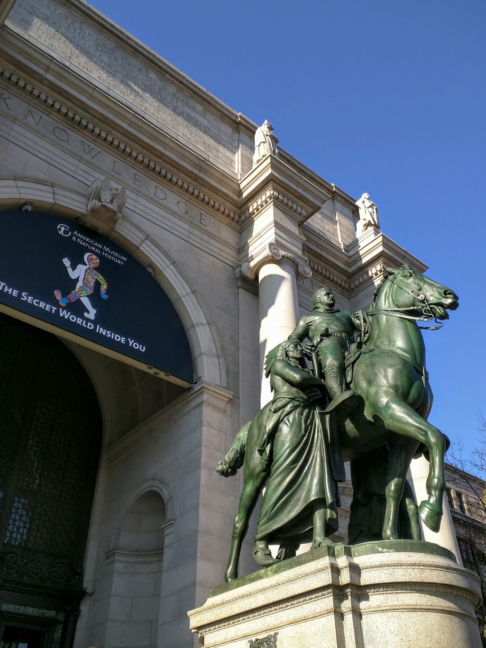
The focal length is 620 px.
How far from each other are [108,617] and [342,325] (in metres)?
8.29

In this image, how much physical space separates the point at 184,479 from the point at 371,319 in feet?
21.7

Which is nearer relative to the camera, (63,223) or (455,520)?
(63,223)

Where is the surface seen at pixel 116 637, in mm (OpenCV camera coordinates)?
(-2346, 5833, 11782)

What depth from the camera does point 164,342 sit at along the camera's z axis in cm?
1264

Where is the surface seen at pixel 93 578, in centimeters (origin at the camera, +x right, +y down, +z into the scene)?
(-305, 519, 1289)

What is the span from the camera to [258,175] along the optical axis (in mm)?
15209

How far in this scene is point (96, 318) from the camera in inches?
459

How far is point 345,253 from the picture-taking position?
18489 mm

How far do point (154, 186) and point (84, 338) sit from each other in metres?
4.78

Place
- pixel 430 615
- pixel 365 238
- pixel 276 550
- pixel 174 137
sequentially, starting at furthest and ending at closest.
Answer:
1. pixel 365 238
2. pixel 174 137
3. pixel 276 550
4. pixel 430 615

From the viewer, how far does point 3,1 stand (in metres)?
11.3

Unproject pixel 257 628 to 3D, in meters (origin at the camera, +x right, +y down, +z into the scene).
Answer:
(0.12, 2.37, 4.91)

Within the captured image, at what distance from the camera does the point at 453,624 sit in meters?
4.35

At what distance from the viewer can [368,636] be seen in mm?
4294

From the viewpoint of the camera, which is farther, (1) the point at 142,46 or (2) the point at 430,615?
(1) the point at 142,46

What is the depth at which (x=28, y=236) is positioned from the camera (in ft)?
37.7

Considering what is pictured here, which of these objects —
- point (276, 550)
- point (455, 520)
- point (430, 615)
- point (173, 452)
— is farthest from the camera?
point (455, 520)

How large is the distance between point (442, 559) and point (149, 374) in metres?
10.1

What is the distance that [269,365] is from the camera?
6513 millimetres

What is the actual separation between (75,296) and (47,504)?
4.66 meters

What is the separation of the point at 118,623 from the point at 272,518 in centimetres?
789

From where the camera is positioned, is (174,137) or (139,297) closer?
(139,297)
